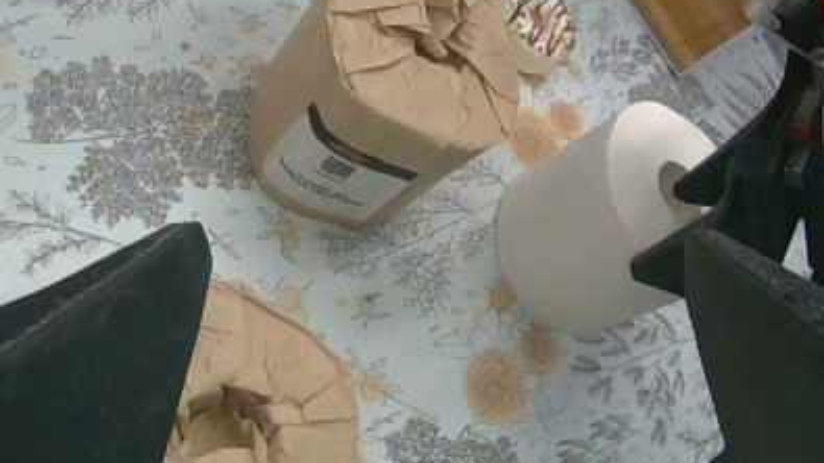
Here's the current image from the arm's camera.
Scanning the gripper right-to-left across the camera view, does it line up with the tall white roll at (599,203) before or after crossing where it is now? before
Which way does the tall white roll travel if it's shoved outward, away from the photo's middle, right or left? right
